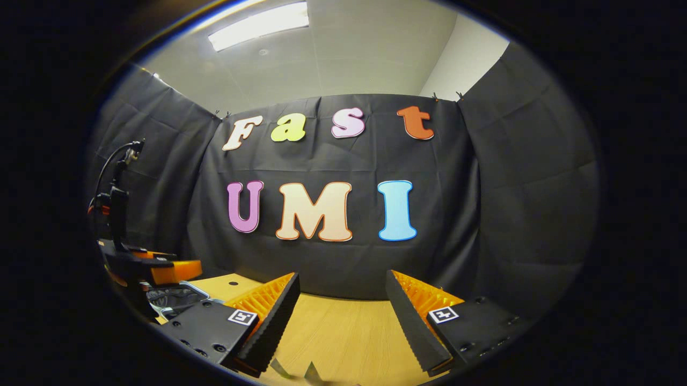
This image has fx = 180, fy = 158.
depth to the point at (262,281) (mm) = 747
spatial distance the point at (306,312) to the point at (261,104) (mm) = 3021
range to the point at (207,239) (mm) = 823
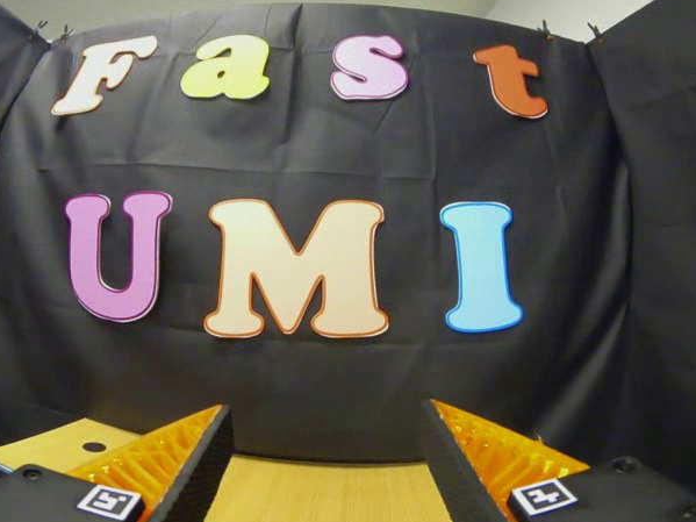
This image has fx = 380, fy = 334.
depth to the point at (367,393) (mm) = 722
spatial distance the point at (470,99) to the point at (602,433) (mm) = 1103
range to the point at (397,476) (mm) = 650
